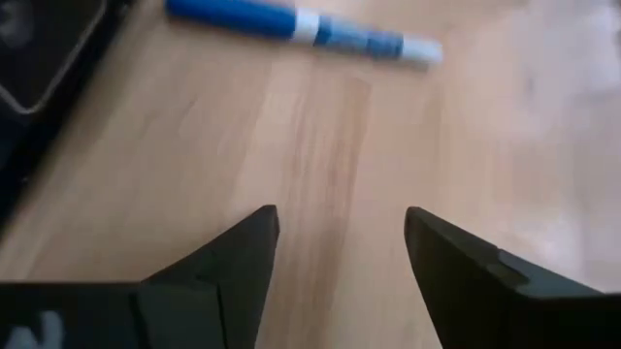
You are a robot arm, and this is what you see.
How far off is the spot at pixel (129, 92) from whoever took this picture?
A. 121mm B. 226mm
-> A. 121mm
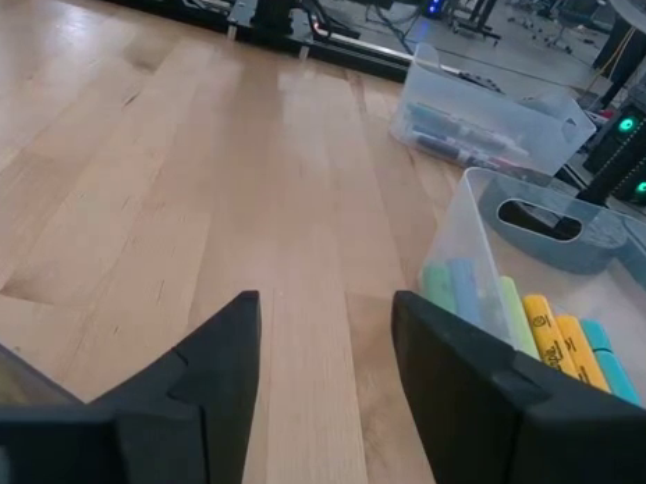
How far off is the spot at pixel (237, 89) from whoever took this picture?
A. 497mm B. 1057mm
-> A. 497mm
